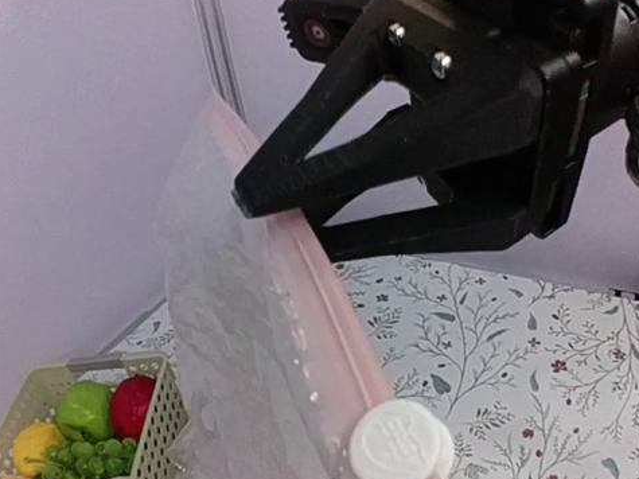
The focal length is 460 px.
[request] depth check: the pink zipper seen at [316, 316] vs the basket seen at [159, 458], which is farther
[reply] The basket
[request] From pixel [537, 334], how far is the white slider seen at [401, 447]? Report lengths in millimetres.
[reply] Approximately 492 mm
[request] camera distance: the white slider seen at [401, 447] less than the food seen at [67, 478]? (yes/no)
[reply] Yes
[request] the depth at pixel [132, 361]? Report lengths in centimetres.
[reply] Approximately 46.8 cm
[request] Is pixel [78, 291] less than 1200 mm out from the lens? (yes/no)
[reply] Yes
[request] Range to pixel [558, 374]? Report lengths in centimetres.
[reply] Approximately 43.0 cm
